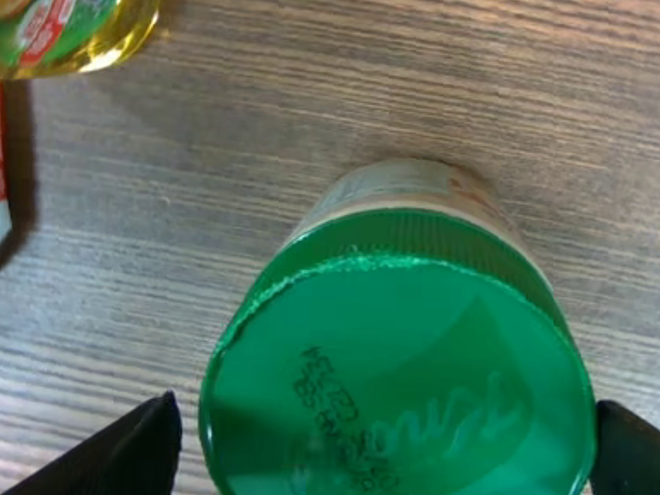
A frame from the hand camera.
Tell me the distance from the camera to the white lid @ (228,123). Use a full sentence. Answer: I'd need a view that shows the white lid, and this one doesn't.
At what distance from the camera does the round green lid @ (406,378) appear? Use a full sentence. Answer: The distance from the camera to the round green lid @ (406,378) is 0.082 m.
